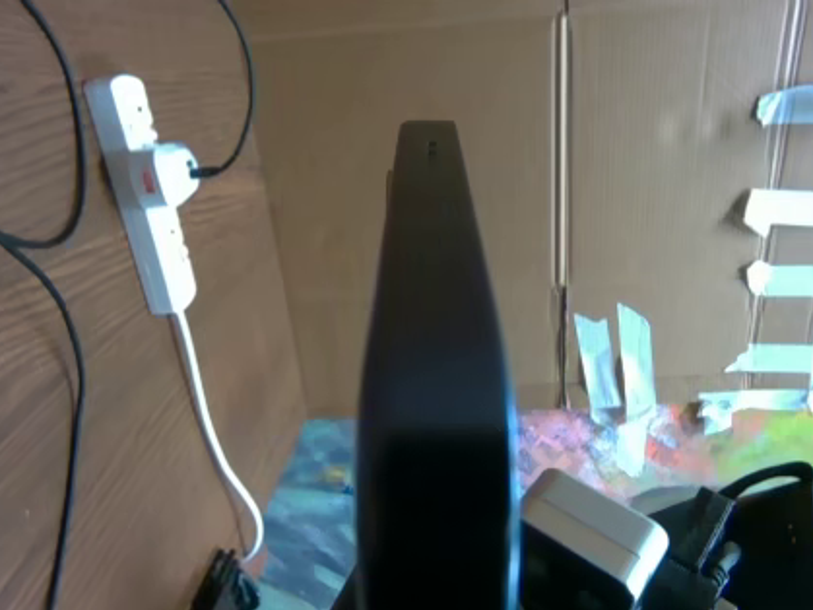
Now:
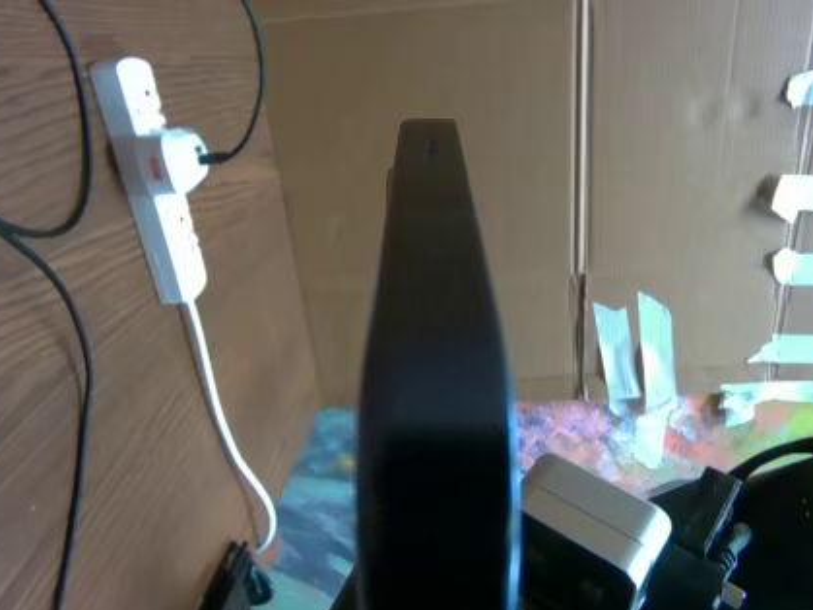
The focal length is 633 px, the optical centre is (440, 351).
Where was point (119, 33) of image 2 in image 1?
[113, 52]
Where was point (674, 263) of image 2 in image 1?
[652, 275]
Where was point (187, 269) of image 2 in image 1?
[177, 280]
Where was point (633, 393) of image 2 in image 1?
[614, 402]
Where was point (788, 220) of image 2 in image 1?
[761, 233]
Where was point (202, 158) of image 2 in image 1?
[193, 172]
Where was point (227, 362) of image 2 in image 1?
[216, 372]
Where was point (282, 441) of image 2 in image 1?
[269, 451]
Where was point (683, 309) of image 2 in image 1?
[662, 320]
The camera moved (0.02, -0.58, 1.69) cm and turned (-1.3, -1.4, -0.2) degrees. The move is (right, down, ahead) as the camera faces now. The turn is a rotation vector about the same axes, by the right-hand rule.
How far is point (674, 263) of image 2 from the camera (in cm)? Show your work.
Same point in image 1: (652, 275)
Lens distortion: small
Without the rotation = (652, 275) rotated by (1.3, 1.4, 0.2) degrees = (670, 260)
Parallax in x = 670 - 674 = -4 px, too small to triangulate
Estimated depth ≈ 94.2 cm
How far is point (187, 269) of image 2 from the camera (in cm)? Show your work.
Same point in image 1: (177, 280)
Lens distortion: small
Without the rotation = (177, 280) rotated by (1.3, 1.4, 0.2) degrees = (195, 265)
Parallax in x = 195 - 187 = 8 px, too small to triangulate
Estimated depth ≈ 58.2 cm
